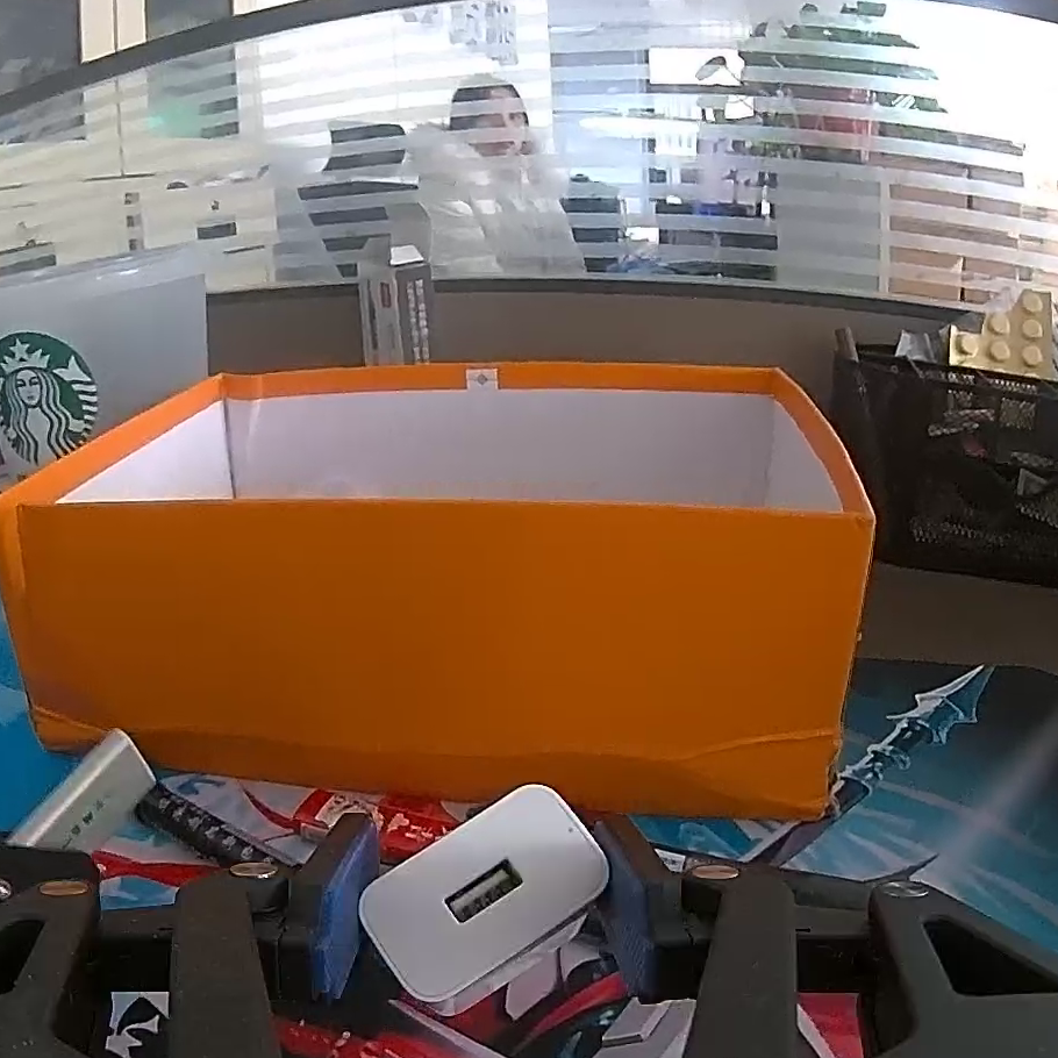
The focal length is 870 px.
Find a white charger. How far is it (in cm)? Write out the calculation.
Position in the image: (485, 905)
Edge pixels: (389, 965), (589, 834)
Size in the image = √((589 − 389)² + (965 − 834)²) = 239 px
Physical size ≈ 3.7 cm
Distance = focal length × physical size / size in the image = 870 × 3.7 / 239 = 13.5 cm
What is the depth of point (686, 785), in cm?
25.7
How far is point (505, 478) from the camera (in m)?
0.425
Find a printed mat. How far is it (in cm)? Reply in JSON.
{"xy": [999, 774], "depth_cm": 26.8}
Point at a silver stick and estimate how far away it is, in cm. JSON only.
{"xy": [90, 806], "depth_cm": 23.6}
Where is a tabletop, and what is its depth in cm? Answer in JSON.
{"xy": [976, 629], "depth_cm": 36.7}
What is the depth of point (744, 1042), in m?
0.062
